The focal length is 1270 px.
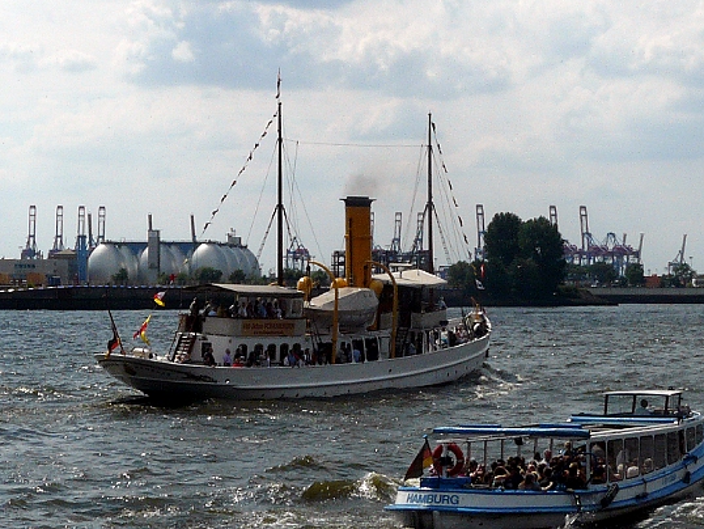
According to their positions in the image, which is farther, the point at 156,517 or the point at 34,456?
the point at 34,456

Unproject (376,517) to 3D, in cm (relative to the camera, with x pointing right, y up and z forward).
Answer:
(56, -582, 2936)

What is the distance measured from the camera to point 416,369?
5670 cm

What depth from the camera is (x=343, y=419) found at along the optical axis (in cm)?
4573

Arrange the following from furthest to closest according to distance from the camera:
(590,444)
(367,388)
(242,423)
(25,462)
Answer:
1. (367,388)
2. (242,423)
3. (25,462)
4. (590,444)

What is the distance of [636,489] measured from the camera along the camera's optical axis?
29.5 m

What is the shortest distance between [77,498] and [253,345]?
18.9 m

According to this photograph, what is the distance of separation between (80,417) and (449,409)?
46.5 ft

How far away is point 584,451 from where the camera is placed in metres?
29.1

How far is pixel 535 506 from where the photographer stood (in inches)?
1071

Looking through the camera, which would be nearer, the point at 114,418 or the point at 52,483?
the point at 52,483

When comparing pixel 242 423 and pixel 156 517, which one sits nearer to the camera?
pixel 156 517

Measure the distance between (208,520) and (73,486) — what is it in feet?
17.8

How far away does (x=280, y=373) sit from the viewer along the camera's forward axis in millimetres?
49349

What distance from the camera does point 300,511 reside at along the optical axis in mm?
30150

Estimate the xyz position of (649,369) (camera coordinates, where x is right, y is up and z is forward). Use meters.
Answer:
(16.75, -5.93, 71.61)

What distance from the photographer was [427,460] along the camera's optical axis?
2817 cm

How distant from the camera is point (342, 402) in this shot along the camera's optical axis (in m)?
50.4

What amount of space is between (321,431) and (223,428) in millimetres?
3357

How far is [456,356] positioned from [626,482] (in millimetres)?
31657

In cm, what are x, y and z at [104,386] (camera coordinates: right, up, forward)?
(-1111, -548, 5710)

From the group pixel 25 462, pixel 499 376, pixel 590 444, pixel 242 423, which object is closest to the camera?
pixel 590 444

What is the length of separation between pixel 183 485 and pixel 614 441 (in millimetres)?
11211
